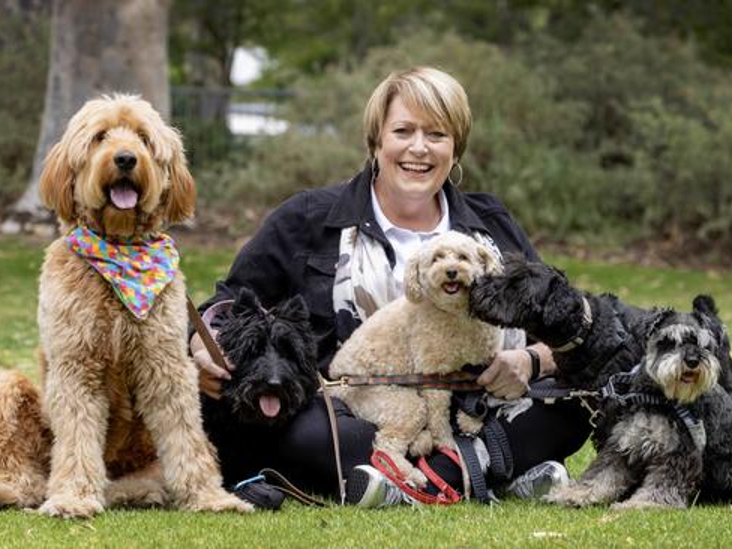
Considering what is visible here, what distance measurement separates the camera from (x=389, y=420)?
515cm

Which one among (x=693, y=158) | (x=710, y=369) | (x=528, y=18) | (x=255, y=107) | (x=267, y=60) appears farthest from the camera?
(x=267, y=60)

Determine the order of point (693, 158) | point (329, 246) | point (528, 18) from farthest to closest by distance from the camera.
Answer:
1. point (528, 18)
2. point (693, 158)
3. point (329, 246)

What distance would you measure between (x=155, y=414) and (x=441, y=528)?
113 centimetres

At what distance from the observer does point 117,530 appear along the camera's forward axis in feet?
14.4

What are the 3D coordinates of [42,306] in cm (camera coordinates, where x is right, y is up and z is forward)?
(-118, -12, 462)

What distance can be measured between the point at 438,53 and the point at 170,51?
11.1 metres

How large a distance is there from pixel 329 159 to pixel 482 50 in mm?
3028

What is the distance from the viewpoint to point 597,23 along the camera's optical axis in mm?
19626

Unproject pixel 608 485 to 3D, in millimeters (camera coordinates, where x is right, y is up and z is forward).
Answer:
(951, -828, 4949)

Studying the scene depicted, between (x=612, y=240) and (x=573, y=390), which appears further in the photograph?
(x=612, y=240)

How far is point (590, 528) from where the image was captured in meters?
4.49

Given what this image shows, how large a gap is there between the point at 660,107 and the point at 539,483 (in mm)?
12371

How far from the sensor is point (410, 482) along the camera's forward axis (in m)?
5.03

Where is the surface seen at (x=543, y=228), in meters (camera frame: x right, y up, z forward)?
(2.39, 0.61, 16.92)

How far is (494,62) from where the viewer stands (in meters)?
17.6

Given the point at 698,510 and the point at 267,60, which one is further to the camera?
the point at 267,60

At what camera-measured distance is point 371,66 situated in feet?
59.0

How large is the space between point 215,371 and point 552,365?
1.45 meters

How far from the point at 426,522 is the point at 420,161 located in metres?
1.73

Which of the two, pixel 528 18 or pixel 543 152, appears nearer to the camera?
pixel 543 152

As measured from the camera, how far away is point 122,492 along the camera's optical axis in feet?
15.7

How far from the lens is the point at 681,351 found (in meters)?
4.69
